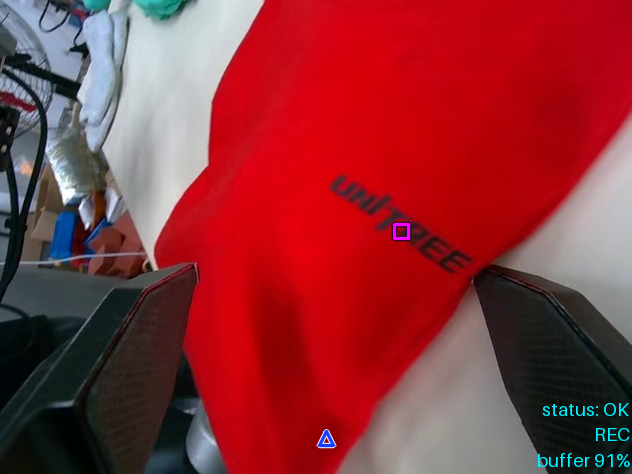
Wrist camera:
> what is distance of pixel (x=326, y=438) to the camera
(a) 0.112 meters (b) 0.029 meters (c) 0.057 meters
(a) 0.112 meters
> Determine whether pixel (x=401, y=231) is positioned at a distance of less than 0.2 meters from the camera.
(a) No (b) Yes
(b) Yes
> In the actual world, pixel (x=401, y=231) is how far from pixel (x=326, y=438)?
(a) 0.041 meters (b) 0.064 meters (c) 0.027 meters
(b) 0.064 meters
